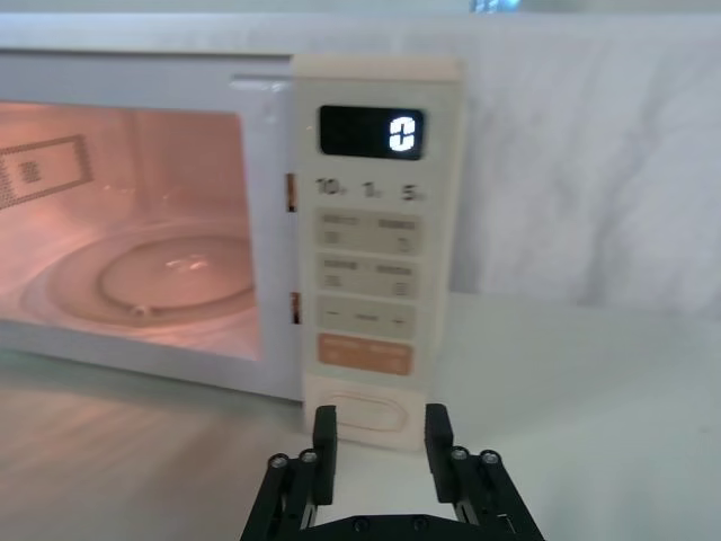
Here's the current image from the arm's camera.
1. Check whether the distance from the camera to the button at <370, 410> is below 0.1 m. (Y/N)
N
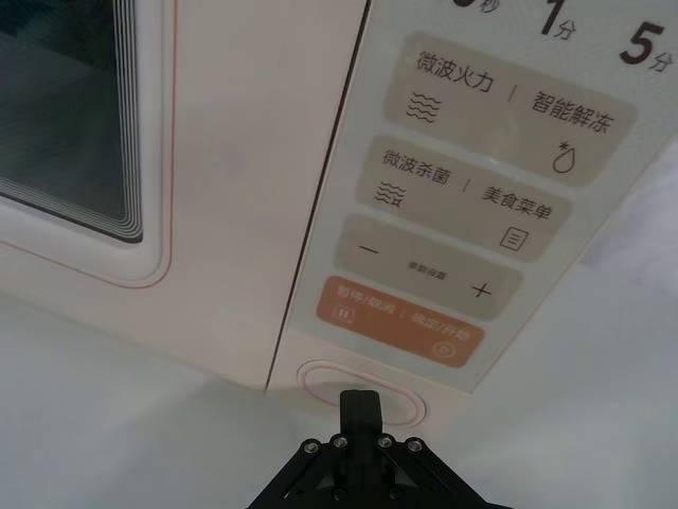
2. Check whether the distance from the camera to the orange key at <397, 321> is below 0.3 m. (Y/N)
Y
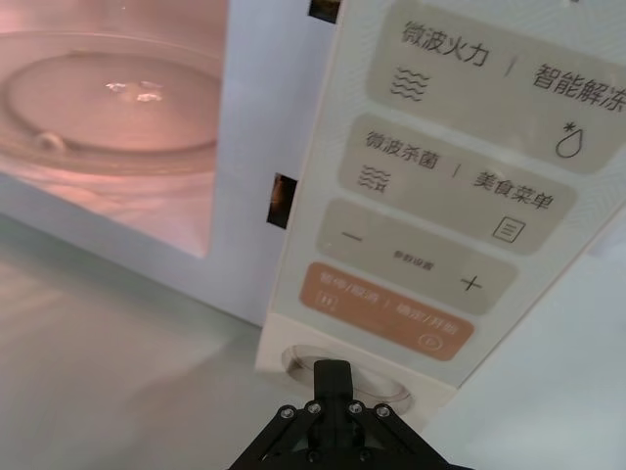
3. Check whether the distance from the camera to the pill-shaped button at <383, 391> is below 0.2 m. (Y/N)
Y
